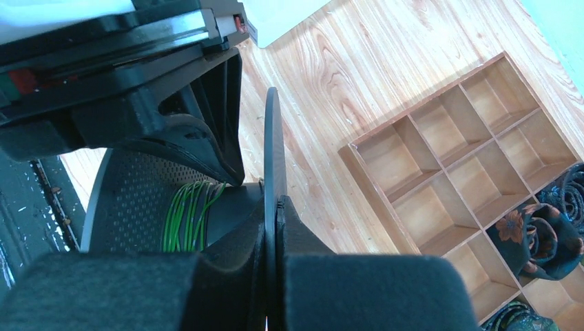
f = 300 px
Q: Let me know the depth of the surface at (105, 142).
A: Roughly 8.1 centimeters
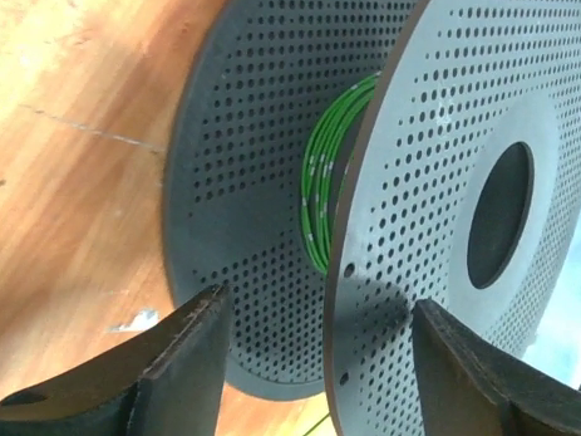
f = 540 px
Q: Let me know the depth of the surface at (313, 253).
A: Roughly 21.1 centimeters
